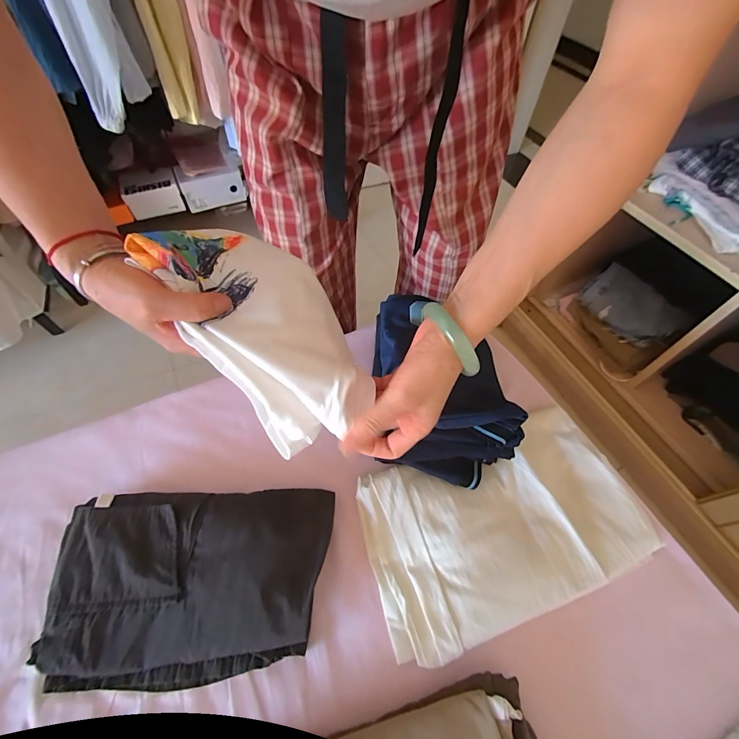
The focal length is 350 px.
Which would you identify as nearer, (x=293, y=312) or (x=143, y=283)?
(x=143, y=283)

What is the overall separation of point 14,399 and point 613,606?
1.438 m

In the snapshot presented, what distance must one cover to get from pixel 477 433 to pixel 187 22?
1056mm

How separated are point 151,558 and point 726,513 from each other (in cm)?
102.3

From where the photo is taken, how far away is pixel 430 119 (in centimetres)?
44.2

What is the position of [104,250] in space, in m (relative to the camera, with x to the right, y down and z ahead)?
(-0.212, -0.095, 0.279)

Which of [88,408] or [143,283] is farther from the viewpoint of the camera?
[88,408]

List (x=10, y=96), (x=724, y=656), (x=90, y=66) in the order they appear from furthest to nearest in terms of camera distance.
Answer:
(x=90, y=66) → (x=724, y=656) → (x=10, y=96)

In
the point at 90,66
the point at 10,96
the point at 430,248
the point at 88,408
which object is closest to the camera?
the point at 10,96

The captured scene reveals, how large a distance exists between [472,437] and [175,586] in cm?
33.4

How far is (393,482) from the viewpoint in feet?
1.326

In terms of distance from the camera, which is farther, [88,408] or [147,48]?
[88,408]

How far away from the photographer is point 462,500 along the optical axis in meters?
0.400

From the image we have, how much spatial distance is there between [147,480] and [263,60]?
1.662 feet

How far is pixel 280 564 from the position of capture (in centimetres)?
34.3

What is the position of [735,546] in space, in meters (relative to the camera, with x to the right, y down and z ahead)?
(0.768, 0.370, 0.734)

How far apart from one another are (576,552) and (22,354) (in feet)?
4.828

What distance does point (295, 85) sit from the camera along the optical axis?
410mm

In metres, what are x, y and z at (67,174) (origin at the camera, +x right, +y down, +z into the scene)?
(-0.236, -0.152, 0.273)

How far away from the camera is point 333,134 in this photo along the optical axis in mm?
417

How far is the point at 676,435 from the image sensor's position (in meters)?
0.863

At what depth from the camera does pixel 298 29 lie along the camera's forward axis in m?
0.354

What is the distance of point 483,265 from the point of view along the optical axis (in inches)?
10.58
